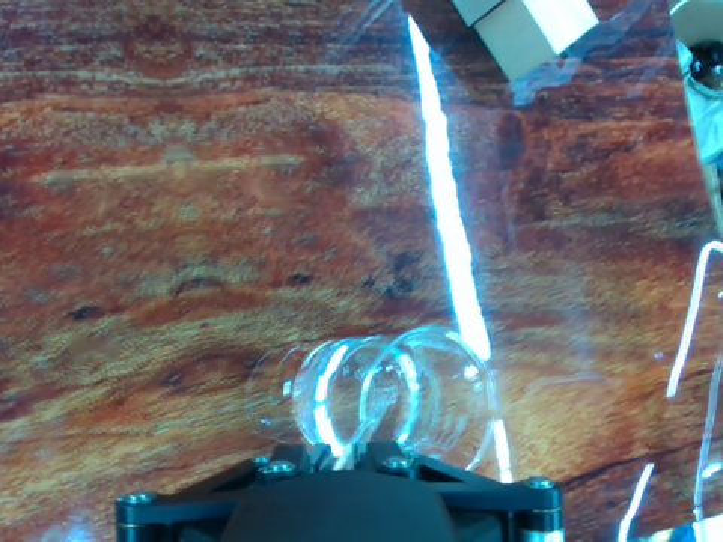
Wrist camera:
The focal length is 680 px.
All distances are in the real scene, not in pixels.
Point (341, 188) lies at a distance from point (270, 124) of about 7.3 cm.
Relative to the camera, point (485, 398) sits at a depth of 56.3 cm.
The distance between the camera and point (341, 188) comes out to 53.0 cm.
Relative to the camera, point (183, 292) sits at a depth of 47.0 cm.
